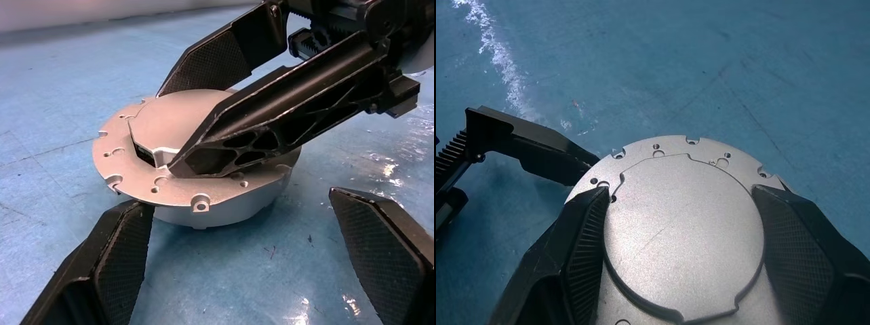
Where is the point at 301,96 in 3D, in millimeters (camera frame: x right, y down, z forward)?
(25, -20, 79)

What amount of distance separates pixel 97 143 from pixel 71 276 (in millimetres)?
69

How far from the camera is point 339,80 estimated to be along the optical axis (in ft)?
0.26

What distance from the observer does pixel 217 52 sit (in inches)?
5.03

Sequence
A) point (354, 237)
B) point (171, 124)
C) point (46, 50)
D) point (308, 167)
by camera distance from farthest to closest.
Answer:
point (46, 50) → point (308, 167) → point (171, 124) → point (354, 237)

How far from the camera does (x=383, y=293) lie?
0.234 ft

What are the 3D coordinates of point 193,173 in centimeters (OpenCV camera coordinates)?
(-0.9, 0.4, 10.0)

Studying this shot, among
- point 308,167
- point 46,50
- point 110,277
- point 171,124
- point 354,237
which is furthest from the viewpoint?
point 46,50

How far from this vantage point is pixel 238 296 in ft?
0.33

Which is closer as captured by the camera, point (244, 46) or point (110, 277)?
point (110, 277)

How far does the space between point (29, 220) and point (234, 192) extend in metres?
0.10

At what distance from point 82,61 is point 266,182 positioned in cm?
31.6

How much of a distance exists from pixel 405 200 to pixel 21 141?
0.795 feet

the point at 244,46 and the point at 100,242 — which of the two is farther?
the point at 244,46

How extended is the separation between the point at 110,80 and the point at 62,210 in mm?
182

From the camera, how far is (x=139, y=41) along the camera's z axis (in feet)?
1.30

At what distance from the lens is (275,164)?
0.362 feet

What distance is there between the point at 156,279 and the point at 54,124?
0.522 feet

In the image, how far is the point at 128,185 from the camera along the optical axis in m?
0.10

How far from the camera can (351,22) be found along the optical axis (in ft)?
0.30

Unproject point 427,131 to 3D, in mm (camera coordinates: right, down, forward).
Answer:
(157, -24, 196)

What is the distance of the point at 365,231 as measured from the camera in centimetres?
8.1

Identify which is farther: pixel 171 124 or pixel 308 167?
pixel 308 167
